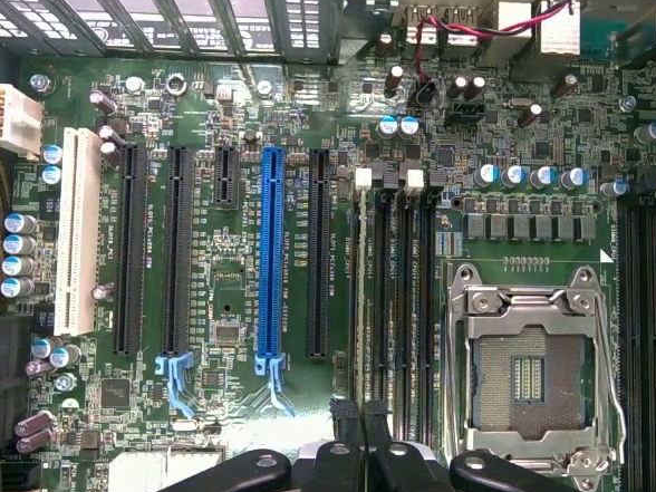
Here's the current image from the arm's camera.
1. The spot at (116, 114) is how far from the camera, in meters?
around 0.200 meters
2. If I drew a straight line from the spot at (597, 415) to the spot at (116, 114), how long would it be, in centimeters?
around 25.6 centimeters
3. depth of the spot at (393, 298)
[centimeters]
around 19.6 centimeters
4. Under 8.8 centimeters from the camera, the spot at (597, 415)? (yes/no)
no
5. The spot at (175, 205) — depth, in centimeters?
around 19.6 centimeters
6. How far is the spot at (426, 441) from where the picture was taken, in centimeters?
around 19.2 centimeters
